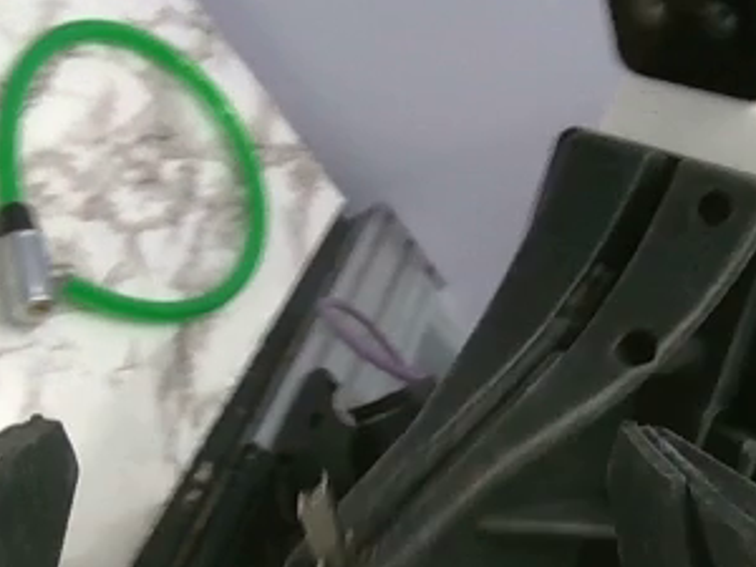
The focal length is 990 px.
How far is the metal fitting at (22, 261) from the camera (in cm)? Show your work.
Real size: about 5.9 cm
Opposite edges: (14, 206), (31, 323)
Size in pixels = sqrt((31 - 14)^2 + (323 - 206)^2) = 118 px
Depth = focal length * real size / size in pixels = 990 * 5.9 / 118 = 49.5 cm
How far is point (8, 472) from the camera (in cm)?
12.5
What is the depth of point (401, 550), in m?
0.178
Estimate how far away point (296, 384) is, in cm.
63.8
